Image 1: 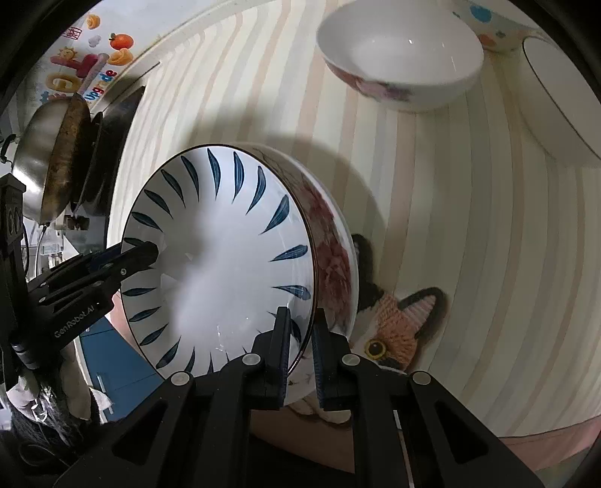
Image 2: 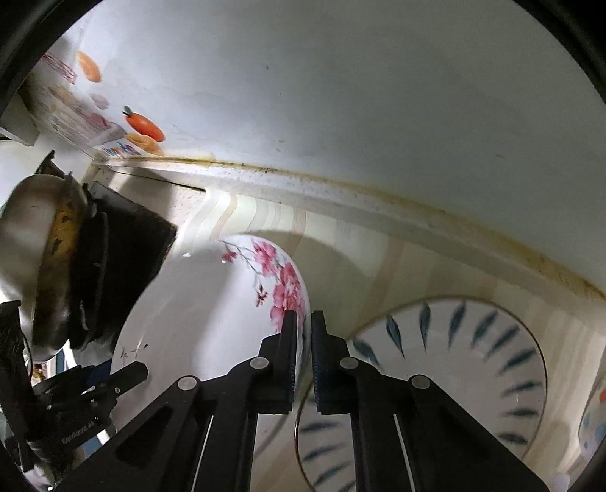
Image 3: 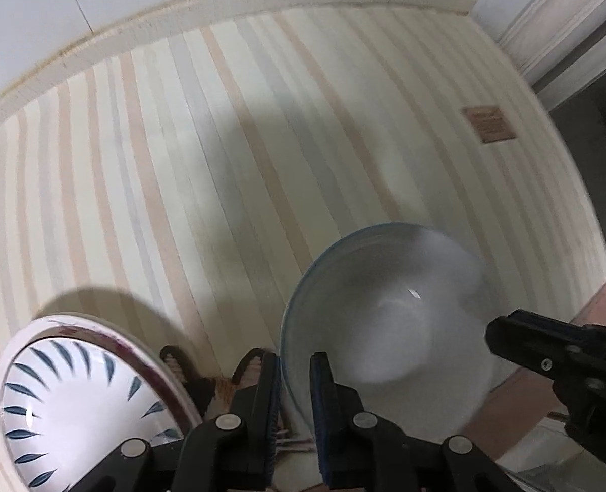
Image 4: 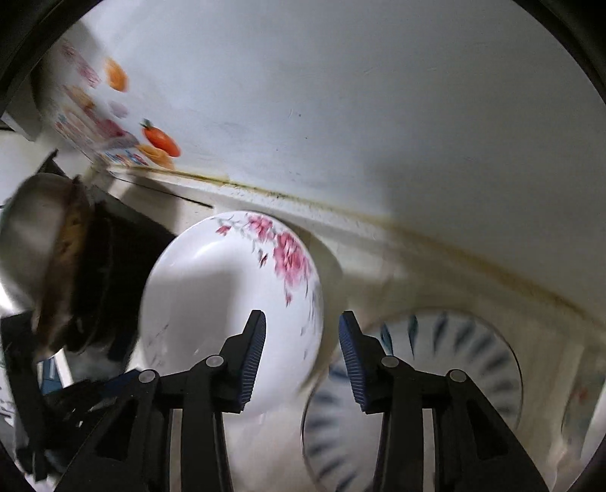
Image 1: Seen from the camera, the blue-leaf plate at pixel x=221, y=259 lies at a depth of 16.1 centimetres.
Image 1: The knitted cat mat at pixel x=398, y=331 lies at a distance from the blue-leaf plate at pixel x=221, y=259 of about 13.7 centimetres.
